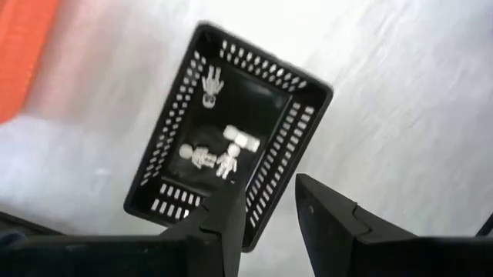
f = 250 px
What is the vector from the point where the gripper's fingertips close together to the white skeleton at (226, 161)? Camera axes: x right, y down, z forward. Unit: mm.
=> (-31, 0, 125)
